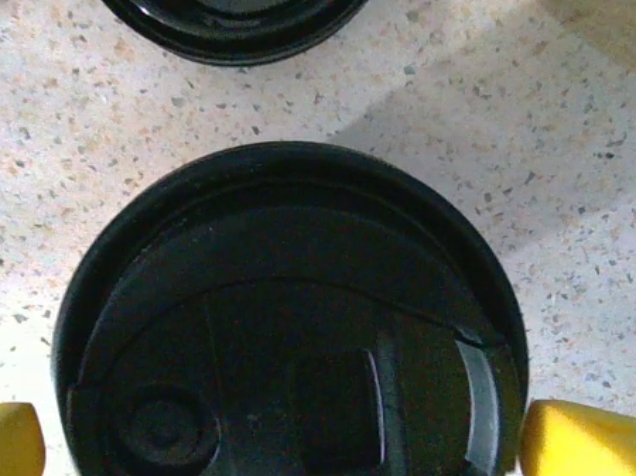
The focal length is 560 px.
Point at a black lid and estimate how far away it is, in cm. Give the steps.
Location: (290, 352)
Endpoints: (55, 351), (525, 348)
Size in the image = √((525 − 55)² + (351 − 348)²) = 470 px
Real size ≈ 8.1 cm
Distance = focal length × real size / size in the image = 560 × 8.1 / 470 = 9.7 cm
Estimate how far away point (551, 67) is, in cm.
18.3
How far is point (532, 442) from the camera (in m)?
0.090
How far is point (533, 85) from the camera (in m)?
0.184
